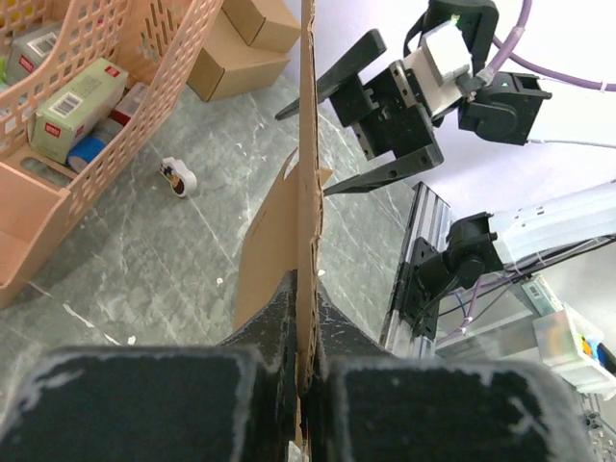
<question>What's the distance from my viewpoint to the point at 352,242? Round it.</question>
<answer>0.59 m.</answer>
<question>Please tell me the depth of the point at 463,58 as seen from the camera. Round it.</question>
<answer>0.29 m.</answer>
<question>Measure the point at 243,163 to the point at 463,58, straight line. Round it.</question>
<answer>0.33 m.</answer>
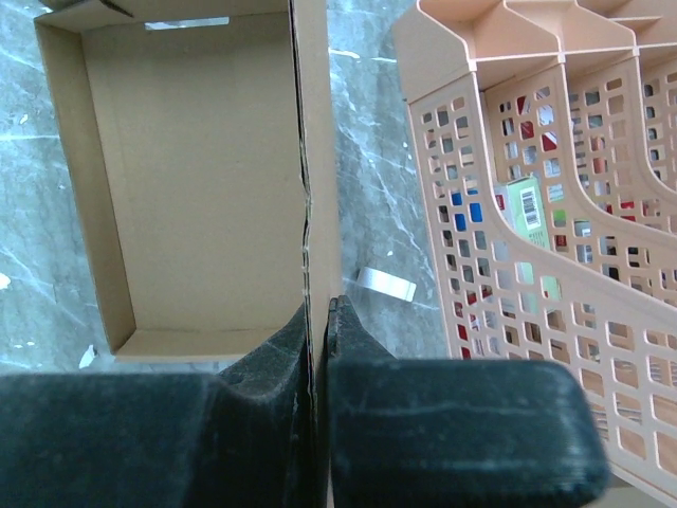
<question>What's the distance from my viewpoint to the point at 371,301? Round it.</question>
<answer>0.35 m.</answer>
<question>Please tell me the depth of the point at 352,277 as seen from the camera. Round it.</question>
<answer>0.34 m.</answer>
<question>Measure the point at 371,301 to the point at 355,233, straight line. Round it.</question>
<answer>0.06 m.</answer>
